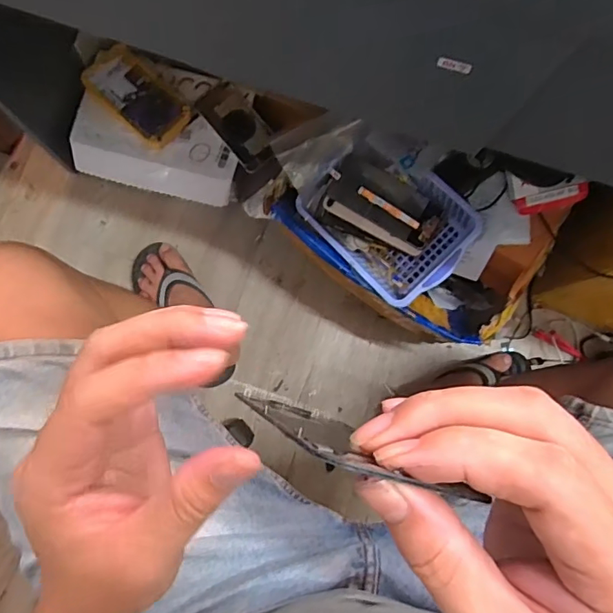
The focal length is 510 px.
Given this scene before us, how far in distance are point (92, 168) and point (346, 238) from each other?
46.5cm

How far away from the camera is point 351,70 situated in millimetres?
749

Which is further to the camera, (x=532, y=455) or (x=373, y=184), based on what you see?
(x=373, y=184)

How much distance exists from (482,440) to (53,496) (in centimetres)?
15.9

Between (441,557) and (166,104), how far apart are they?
809mm

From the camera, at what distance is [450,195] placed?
699 millimetres

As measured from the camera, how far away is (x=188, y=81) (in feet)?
2.853

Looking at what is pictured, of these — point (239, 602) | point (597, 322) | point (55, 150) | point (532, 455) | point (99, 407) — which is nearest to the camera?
point (532, 455)

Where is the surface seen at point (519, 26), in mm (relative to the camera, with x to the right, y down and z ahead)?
(251, -330, 607)

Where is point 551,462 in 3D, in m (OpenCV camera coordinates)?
(0.071, 0.045, 0.149)

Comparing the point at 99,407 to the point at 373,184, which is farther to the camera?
the point at 373,184

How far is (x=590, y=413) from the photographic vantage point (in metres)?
0.485

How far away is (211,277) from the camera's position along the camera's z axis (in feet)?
3.034

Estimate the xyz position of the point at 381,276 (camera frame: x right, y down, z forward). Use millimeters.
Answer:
(108, -43, 734)

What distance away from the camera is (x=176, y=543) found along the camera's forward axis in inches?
7.88

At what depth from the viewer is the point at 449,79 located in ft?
2.300

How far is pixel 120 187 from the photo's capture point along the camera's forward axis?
3.093 ft

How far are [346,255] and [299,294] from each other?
0.241 metres

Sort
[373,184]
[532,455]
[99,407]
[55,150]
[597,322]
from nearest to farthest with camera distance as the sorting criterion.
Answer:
[532,455] < [99,407] < [373,184] < [55,150] < [597,322]

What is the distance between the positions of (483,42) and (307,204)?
299 millimetres

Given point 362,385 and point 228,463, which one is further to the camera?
point 362,385

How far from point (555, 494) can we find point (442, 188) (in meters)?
0.612

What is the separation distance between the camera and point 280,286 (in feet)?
3.055
